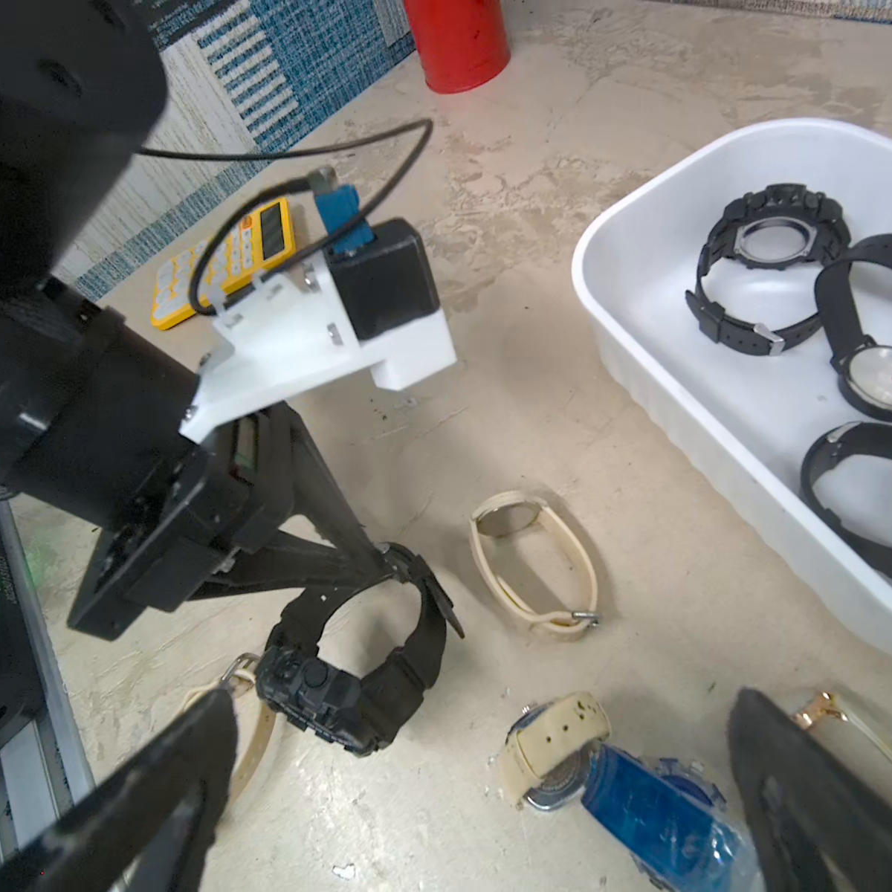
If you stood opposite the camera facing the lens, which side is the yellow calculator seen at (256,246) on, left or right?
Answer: right
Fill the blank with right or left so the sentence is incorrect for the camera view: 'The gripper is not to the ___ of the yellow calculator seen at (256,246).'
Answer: right
